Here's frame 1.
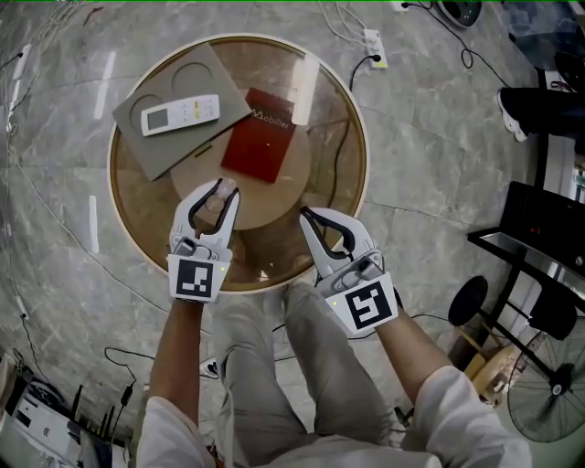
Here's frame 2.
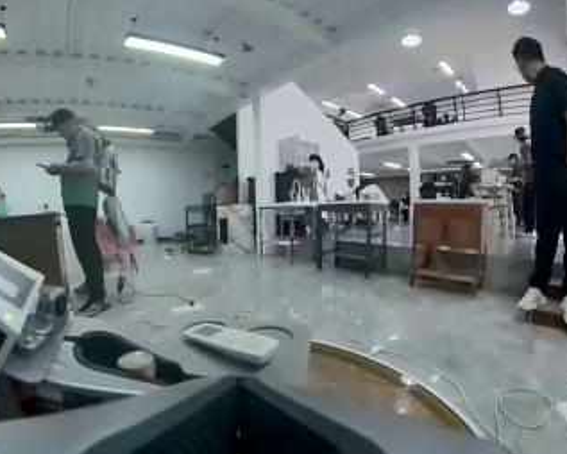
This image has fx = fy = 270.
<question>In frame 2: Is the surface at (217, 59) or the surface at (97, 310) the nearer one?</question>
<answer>The surface at (97, 310).</answer>
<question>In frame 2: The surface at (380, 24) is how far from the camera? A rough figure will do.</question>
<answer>~2.6 m.</answer>
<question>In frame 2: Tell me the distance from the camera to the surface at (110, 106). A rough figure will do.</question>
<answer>~4.3 m.</answer>
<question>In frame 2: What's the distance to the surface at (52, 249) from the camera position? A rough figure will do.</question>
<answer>~1.4 m.</answer>
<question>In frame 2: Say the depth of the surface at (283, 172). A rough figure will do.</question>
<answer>~4.2 m.</answer>
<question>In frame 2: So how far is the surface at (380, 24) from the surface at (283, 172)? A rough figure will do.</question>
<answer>~2.4 m.</answer>
